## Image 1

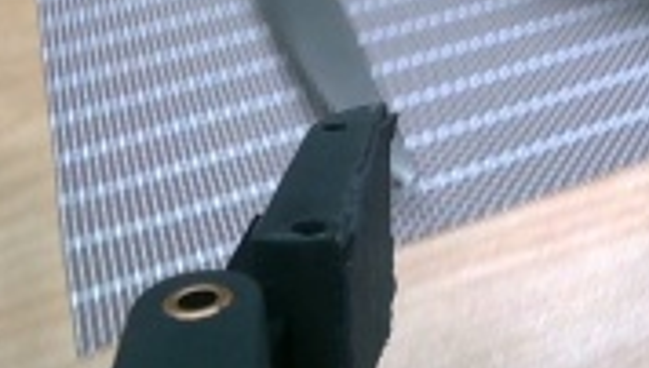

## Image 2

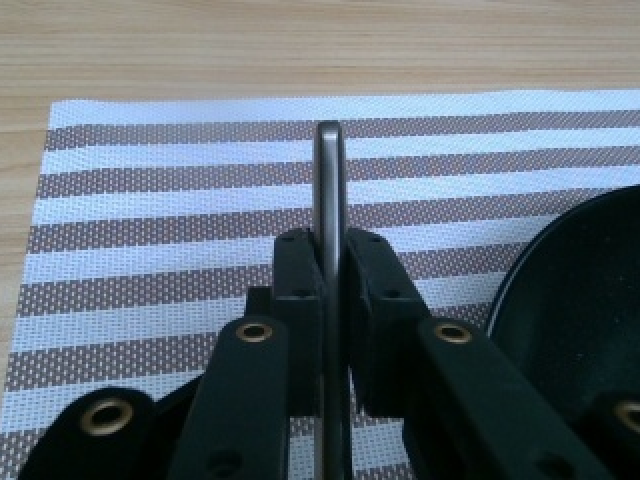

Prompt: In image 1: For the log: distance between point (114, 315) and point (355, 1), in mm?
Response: 102 mm.

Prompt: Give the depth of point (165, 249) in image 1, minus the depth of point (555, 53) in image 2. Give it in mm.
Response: -77 mm.

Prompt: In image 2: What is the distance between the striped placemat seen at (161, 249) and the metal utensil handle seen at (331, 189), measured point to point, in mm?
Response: 78 mm.

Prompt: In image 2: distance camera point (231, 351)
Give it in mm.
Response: 66 mm.

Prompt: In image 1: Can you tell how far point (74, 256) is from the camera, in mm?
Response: 167 mm.

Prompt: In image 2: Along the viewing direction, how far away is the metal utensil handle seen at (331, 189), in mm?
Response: 95 mm.

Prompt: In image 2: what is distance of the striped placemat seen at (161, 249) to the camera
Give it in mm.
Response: 146 mm.

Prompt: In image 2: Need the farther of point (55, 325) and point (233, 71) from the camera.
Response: Point (233, 71).

